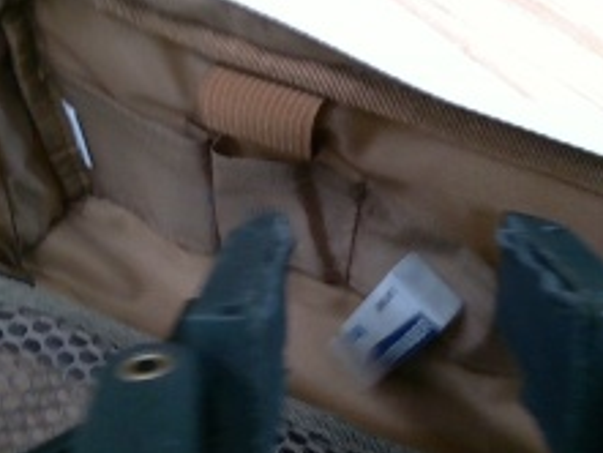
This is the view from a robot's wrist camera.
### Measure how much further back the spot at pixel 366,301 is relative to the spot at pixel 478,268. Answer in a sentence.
The spot at pixel 366,301 sits deeper in the scene than the spot at pixel 478,268, by 2.9 cm.

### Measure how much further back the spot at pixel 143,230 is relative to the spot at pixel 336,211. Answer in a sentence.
The spot at pixel 143,230 sits deeper in the scene than the spot at pixel 336,211, by 4.3 cm.

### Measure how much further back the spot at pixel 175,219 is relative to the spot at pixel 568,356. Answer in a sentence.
The spot at pixel 175,219 sits deeper in the scene than the spot at pixel 568,356, by 10.2 cm.

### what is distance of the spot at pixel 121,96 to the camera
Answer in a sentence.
Looking through the camera, the spot at pixel 121,96 is about 14.1 cm away.

